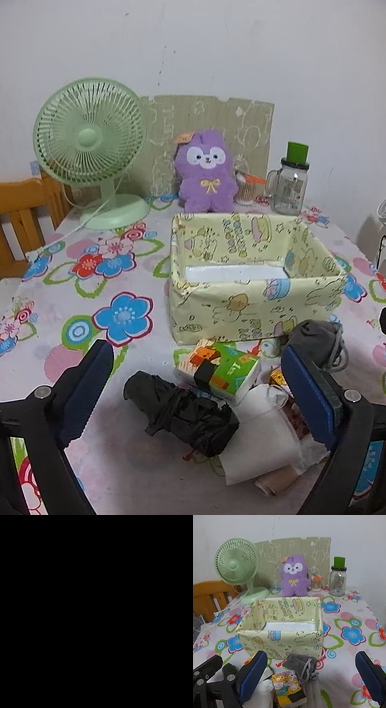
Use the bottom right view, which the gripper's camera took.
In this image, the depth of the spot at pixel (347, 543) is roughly 515 mm.
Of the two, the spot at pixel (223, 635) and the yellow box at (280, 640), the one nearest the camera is the yellow box at (280, 640).
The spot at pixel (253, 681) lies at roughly 78 mm from the camera.
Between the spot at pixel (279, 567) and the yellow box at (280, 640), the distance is 519 mm.
